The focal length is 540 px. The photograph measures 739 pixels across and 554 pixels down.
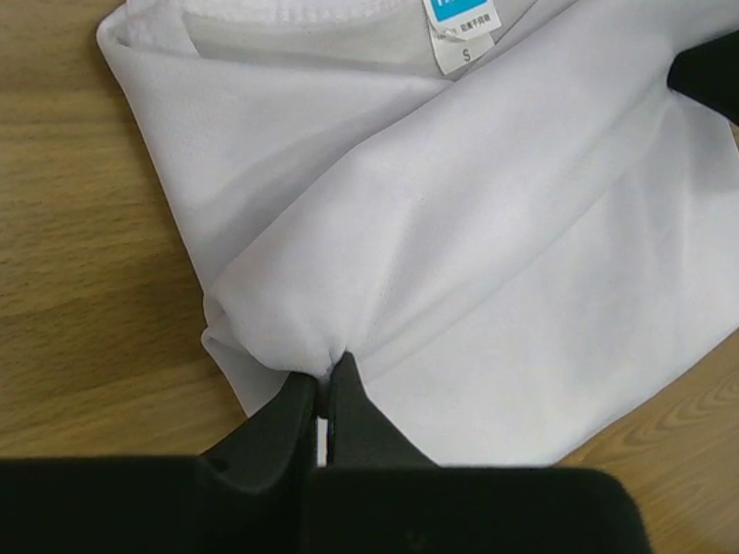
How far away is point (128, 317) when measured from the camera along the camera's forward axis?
0.151 metres

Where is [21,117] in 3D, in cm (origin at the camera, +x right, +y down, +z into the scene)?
(-8.3, -3.8, 12.6)

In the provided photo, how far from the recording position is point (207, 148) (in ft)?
0.482

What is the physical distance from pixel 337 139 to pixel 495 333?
0.334 feet

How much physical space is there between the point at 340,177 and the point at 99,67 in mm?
66

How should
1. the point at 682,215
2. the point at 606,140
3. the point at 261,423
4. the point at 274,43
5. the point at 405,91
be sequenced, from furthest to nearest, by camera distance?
1. the point at 682,215
2. the point at 606,140
3. the point at 405,91
4. the point at 274,43
5. the point at 261,423

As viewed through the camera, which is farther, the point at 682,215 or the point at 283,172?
the point at 682,215

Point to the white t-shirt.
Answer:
(525, 236)

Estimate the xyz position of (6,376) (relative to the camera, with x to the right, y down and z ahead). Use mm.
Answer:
(-97, 27, 138)

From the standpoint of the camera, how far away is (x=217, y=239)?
153 mm

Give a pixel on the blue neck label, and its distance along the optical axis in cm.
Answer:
[462, 0], 17.6 cm

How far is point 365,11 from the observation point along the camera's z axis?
0.161 m

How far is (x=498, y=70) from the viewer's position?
0.178 meters

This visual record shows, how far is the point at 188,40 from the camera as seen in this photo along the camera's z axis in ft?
0.456

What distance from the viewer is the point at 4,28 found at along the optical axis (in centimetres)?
12.0

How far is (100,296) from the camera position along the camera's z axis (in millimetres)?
146

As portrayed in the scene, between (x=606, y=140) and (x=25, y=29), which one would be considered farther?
(x=606, y=140)

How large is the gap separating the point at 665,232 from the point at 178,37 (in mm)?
219

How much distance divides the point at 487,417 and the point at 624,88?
5.42 inches
